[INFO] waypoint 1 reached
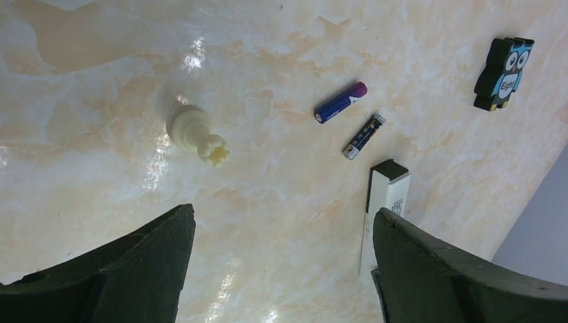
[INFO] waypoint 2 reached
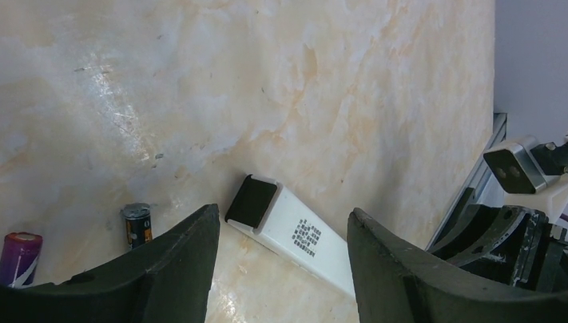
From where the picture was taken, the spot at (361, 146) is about 27 cm away.
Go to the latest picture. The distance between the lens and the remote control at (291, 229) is 18 cm.
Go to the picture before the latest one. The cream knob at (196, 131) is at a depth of 18 cm.
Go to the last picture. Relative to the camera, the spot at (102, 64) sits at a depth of 13 cm.
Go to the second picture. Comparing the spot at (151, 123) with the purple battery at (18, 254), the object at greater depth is the spot at (151, 123).
